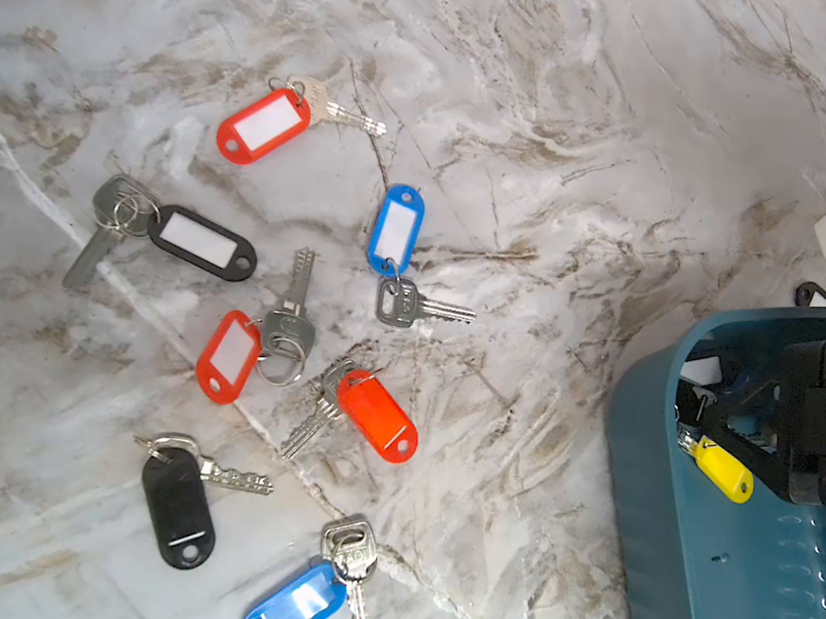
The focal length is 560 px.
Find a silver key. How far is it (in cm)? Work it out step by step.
Pixel: (288, 329)
Edges: (283, 385), (294, 256)
Apparent size = sqrt((294 - 283)**2 + (385 - 256)**2) = 129 px
Real size ~ 5.8 cm
Distance from the camera = focal length * real size / apparent size = 560 * 5.8 / 129 = 25.2 cm
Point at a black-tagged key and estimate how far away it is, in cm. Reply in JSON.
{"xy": [171, 474], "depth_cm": 23.7}
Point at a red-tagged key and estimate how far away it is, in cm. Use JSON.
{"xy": [232, 353], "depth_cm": 23.8}
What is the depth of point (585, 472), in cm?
30.4
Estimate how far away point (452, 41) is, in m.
0.32
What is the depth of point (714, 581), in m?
0.32
